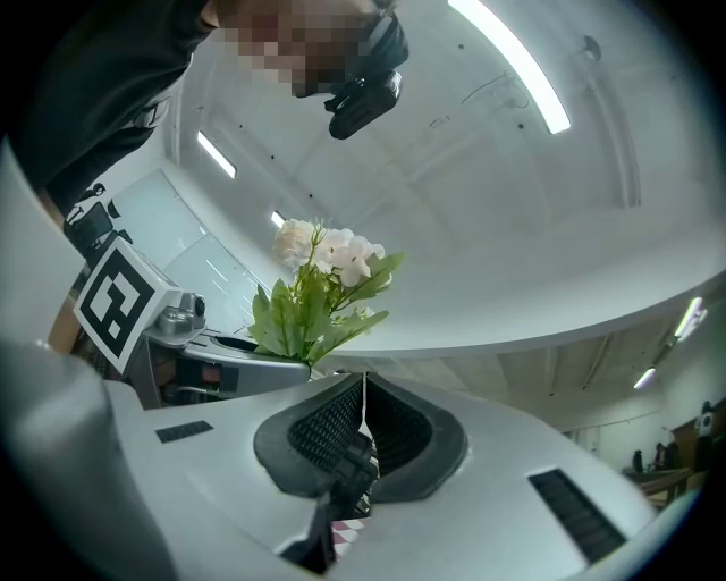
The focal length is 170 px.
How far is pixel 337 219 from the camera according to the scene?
2.98m

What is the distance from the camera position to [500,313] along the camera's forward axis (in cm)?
141.7

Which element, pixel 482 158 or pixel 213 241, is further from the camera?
pixel 213 241

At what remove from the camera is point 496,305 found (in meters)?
1.51

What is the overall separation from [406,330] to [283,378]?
226.4 cm

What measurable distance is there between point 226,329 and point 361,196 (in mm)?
3393

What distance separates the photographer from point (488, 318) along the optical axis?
149.6 cm

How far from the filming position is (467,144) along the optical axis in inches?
57.93

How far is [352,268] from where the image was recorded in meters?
0.15

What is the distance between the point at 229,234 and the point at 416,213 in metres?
3.66

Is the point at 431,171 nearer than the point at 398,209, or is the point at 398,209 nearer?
the point at 431,171

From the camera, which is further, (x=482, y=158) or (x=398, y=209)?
(x=398, y=209)

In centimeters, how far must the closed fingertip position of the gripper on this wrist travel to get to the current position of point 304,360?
5.9

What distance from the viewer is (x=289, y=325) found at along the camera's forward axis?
0.471 ft

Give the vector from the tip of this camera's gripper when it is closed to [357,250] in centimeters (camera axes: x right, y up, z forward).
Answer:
(0.2, 8.9, 5.0)

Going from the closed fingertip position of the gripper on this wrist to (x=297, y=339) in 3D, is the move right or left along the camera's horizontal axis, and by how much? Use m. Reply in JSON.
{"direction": "left", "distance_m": 0.051}

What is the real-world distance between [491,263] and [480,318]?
0.85 meters

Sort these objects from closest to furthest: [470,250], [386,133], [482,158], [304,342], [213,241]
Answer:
[304,342]
[482,158]
[386,133]
[470,250]
[213,241]

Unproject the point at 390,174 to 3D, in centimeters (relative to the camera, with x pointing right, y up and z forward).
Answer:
(38.8, 161.5, 213.0)

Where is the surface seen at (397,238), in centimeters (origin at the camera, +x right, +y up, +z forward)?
(57.9, 84.9, 278.9)

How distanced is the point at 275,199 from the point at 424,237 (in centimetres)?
291.6

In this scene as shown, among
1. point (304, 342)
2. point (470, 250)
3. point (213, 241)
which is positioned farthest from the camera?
point (213, 241)

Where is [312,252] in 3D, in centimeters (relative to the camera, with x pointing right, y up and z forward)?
(-4.7, 3.4, 15.5)

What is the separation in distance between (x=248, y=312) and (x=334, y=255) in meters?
3.63

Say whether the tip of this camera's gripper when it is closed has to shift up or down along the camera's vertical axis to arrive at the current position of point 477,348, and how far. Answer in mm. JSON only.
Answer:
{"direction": "down", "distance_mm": 513}

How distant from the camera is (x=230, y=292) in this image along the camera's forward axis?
2.89 m

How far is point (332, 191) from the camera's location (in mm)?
2642
